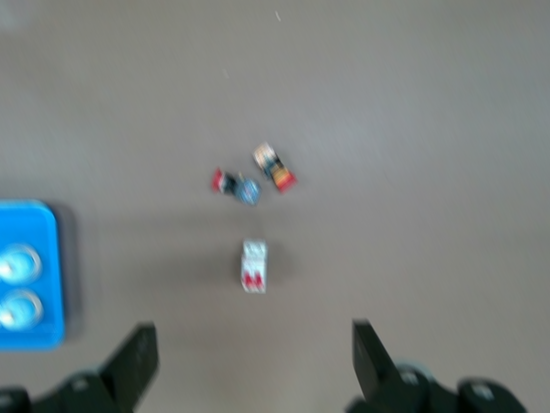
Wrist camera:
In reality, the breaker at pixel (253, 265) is 4 cm wide.
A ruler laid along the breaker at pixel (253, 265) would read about 8 cm.
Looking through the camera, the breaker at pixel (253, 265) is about 53 cm away.
